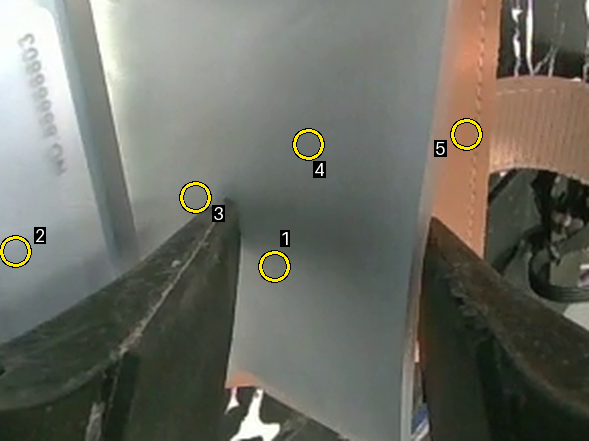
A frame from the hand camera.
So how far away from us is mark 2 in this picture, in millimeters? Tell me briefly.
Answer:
Around 131 mm.
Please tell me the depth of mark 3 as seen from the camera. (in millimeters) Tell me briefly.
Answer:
The camera is 151 mm from mark 3.
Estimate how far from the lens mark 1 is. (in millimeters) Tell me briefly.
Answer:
The depth is 151 mm.
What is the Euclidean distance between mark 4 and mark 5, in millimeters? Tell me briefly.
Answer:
~34 mm
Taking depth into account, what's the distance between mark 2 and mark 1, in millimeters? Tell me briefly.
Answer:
Around 46 mm.
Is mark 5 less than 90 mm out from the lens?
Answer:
No
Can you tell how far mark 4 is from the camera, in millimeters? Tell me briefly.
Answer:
134 mm from the camera.
